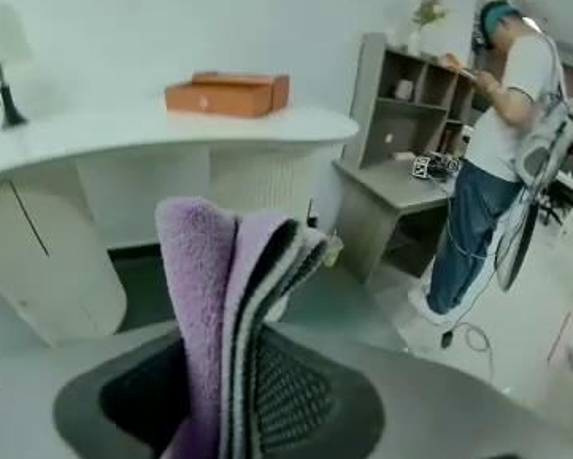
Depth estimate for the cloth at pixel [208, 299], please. About 8.0 centimetres
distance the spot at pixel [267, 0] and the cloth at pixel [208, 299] About 101.3 centimetres
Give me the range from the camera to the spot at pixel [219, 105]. About 45.9 centimetres
